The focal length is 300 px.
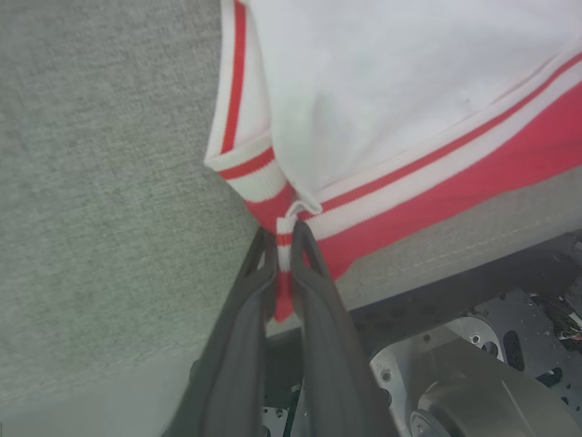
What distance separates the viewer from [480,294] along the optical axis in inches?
15.41

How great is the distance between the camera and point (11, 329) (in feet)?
0.359

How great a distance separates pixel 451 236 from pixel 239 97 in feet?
0.371

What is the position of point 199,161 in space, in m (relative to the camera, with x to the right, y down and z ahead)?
(-0.033, -0.020, 0.106)

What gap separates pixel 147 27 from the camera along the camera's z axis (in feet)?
0.309

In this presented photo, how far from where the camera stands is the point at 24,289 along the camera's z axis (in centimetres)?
10.7

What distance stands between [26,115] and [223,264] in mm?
83

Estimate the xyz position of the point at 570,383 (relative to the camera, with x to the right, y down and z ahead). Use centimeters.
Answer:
(40.2, 23.9, 40.3)

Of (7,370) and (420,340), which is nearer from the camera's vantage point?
(7,370)

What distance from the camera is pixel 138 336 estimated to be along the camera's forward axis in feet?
0.394

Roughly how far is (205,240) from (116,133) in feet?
0.157

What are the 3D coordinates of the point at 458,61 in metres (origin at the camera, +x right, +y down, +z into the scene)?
(0.062, -0.058, 0.105)

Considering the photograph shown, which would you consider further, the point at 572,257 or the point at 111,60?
the point at 572,257

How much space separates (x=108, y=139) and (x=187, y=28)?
4.6 cm

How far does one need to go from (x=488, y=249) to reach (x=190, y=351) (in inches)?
5.89

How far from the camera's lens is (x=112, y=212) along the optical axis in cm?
10.5

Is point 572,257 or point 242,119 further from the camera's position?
point 572,257

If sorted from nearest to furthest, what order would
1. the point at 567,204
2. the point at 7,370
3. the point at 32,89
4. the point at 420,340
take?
the point at 32,89 → the point at 7,370 → the point at 567,204 → the point at 420,340

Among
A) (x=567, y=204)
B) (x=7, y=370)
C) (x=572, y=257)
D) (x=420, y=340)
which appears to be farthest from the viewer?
(x=572, y=257)

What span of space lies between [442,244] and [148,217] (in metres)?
0.128

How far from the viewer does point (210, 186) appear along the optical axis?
10.9 centimetres

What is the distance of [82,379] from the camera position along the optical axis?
12.2 cm

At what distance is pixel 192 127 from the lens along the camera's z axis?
4.05 inches
